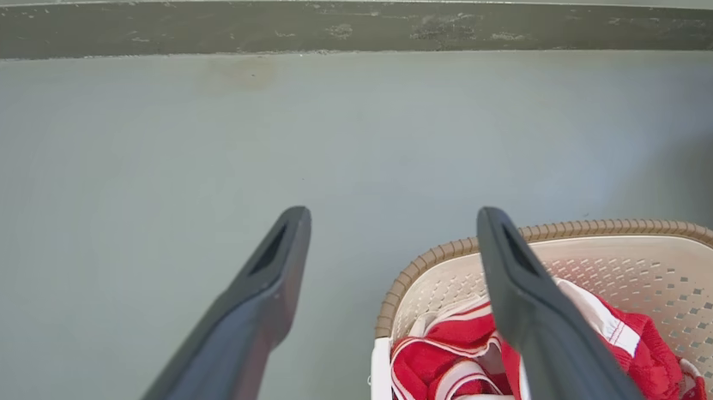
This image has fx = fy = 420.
Could you check if the low step at (346, 27) is closer to the camera than 200 millimeters?
no
What's the camera depth reading for the spot at pixel (225, 335) in mm? A rough figure will do.
73 millimeters
Give me the range from the camera to the spot at pixel (468, 293). Use mm. A rough figure will do.
356 millimeters
What's the depth to the spot at pixel (112, 76) in mm? A rough figure will do.
518 millimeters
